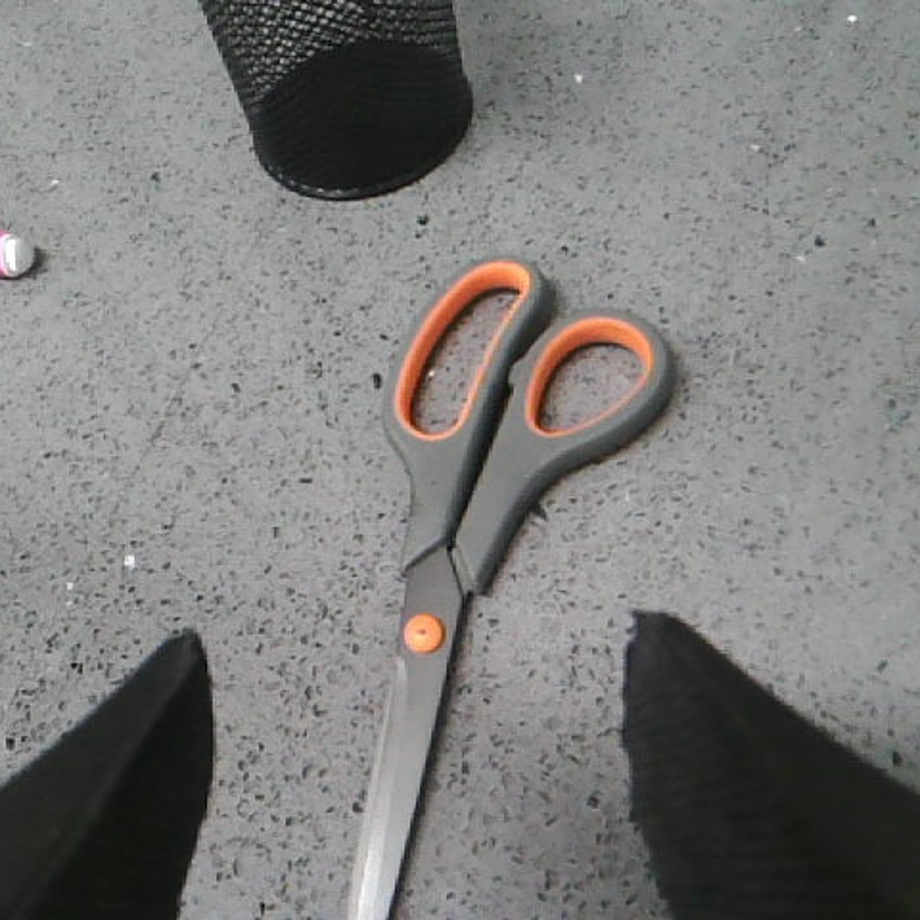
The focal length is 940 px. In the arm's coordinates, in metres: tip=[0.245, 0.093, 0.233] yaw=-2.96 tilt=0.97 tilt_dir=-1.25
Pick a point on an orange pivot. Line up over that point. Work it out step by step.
Orange pivot: at (426, 631)
Spot straight below the gripper: (536, 864)
Offset right in the image ≈ -0.022 m
Offset up in the image ≈ 0.053 m
Image right, in the arm's axes = (cos(yaw), sin(yaw)) = (cos(-2.96), sin(-2.96)) = (-0.984, -0.181)
Image up, in the arm's axes = (-sin(yaw), cos(yaw)) = (0.181, -0.984)
Move = offset right × image right + offset up × image up = -0.022 × (-0.984, -0.181) + 0.053 × (0.181, -0.984) = (0.031, -0.048) m
Goal = tip + move = (0.245, 0.093) + (0.031, -0.048) = (0.276, 0.045) m
Distance to move = √(0.031² + (-0.048)²) = 0.057 m
Lined up before moving (within 0.02 m)? 0.057 ≥ 0.02, so no
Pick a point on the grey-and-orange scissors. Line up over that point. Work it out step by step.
Grey-and-orange scissors: at (482, 470)
Spot straight below the gripper: (536, 864)
Offset right in the image ≈ -0.004 m
Offset up in the image ≈ 0.098 m
Image right, in the arm's axes = (cos(yaw), sin(yaw)) = (cos(-2.96), sin(-2.96)) = (-0.984, -0.181)
Image up, in the arm's axes = (-sin(yaw), cos(yaw)) = (0.181, -0.984)
Move = offset right × image right + offset up × image up = -0.004 × (-0.984, -0.181) + 0.098 × (0.181, -0.984) = (0.022, -0.096) m
Goal = tip + move = (0.245, 0.093) + (0.022, -0.096) = (0.267, -0.003) m
Distance to move = √(0.022² + (-0.096)²) = 0.098 m
Lined up before moving (within 0.02 m)? 0.098 ≥ 0.02, so no
